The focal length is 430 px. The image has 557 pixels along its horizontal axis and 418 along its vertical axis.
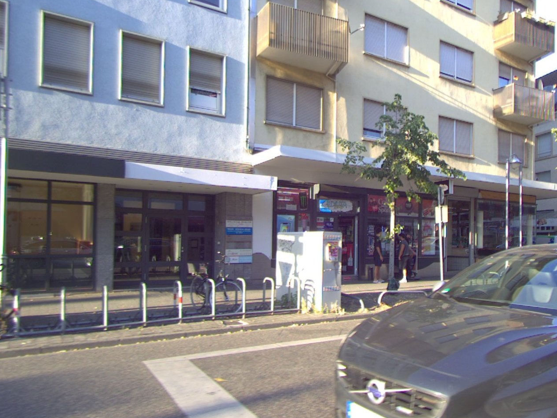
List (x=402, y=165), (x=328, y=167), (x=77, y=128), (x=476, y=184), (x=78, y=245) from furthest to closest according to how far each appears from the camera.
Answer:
(x=476, y=184)
(x=328, y=167)
(x=78, y=245)
(x=77, y=128)
(x=402, y=165)

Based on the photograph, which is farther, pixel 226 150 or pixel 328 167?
pixel 328 167

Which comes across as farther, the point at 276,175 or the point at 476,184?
the point at 476,184

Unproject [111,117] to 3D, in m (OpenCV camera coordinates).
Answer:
(-4.37, -2.31, 11.89)

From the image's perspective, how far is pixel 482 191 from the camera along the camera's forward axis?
743 inches

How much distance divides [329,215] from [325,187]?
1067 mm

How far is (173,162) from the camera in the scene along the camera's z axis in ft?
41.1

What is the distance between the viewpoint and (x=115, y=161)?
10.2 m

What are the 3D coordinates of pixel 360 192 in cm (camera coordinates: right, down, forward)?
(293, -54, 1530)

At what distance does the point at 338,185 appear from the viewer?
14894 mm

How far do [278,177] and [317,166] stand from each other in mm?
1329

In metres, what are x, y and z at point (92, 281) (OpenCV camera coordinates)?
(-4.77, 1.81, 11.48)

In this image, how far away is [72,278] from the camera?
11.4 meters

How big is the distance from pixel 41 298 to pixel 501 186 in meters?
17.6

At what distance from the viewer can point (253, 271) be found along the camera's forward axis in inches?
535

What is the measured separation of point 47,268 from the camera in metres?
11.1

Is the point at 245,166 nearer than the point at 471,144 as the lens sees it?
Yes

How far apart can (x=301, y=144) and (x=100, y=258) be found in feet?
23.1

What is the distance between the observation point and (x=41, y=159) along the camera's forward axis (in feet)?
31.4

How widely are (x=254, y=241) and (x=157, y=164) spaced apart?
4131 millimetres

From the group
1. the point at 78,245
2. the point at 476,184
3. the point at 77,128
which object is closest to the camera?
the point at 77,128

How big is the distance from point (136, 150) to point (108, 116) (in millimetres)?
1054

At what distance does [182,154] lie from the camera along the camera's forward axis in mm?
12653
